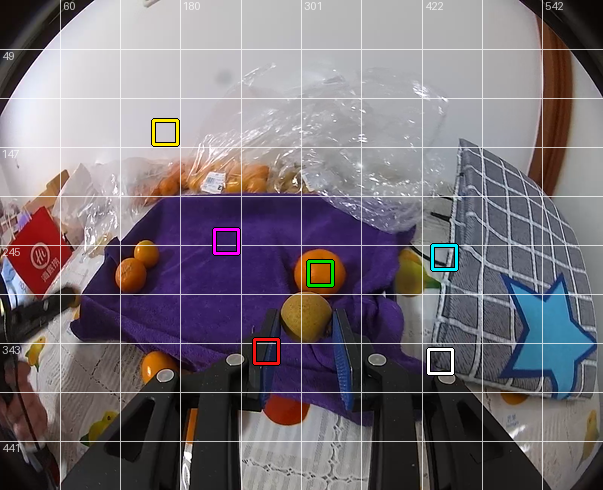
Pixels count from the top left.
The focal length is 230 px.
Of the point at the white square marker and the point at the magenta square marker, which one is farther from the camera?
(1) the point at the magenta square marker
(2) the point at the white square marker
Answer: 1
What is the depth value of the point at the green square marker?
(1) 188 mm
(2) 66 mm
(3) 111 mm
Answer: 1
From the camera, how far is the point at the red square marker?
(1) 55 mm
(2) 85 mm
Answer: 2
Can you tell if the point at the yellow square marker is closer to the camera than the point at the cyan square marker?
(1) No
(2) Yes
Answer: 1
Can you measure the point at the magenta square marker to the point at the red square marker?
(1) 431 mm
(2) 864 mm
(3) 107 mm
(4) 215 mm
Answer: 4
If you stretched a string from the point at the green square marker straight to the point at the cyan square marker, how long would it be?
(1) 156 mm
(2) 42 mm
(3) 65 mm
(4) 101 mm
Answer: 1
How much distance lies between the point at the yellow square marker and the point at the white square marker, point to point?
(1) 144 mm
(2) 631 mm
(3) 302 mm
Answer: 2
